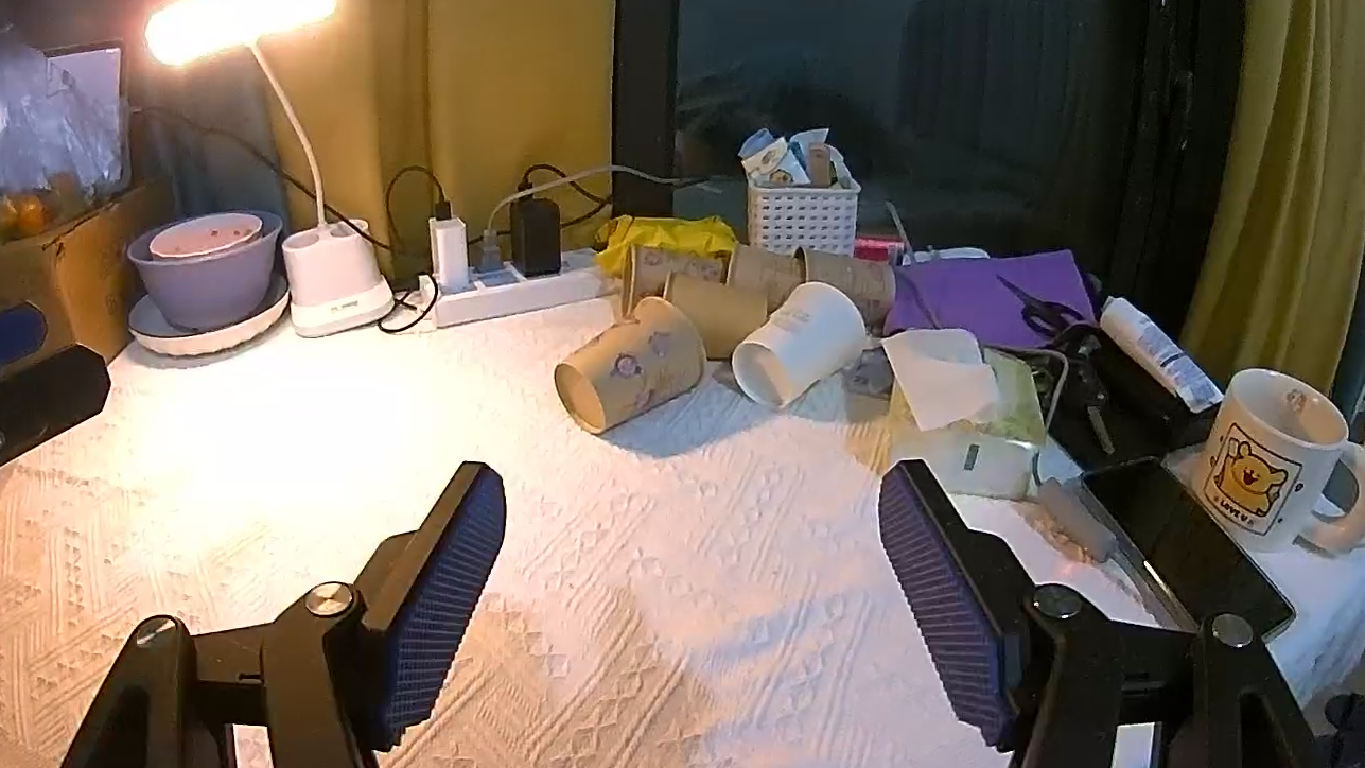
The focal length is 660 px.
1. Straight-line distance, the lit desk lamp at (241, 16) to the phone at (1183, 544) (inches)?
27.6 inches.
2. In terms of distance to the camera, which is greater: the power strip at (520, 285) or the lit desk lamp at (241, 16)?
The power strip.
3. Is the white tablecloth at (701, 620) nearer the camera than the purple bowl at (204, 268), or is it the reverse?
The white tablecloth.
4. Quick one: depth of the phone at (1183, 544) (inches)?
10.7 inches.
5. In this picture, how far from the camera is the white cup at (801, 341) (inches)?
17.2 inches.
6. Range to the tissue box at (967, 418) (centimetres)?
33.2 centimetres.
